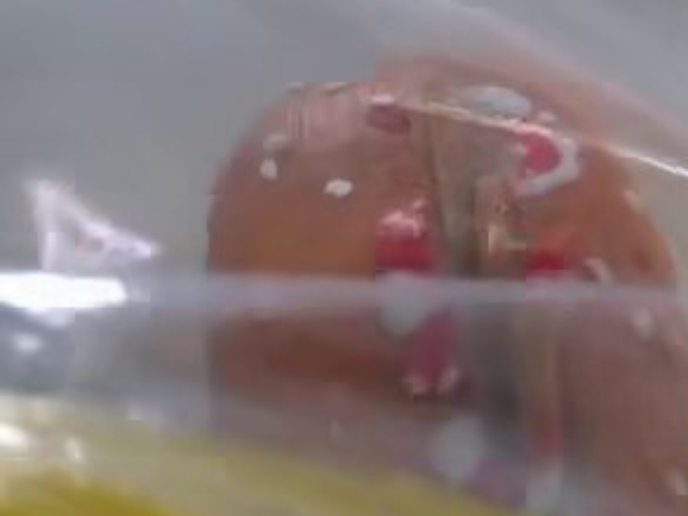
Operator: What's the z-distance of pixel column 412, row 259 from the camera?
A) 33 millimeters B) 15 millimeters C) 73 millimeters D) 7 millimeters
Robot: C)
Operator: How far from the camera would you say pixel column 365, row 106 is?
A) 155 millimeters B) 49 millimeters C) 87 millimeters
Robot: C)
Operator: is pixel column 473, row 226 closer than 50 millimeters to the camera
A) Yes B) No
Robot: B)
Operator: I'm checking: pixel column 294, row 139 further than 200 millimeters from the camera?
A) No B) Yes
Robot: A)
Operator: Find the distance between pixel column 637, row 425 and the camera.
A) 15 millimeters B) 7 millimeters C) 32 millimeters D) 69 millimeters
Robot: D)
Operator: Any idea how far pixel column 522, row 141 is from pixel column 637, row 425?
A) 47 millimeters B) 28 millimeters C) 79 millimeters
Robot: B)
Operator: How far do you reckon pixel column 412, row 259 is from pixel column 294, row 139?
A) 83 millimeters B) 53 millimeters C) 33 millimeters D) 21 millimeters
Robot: D)
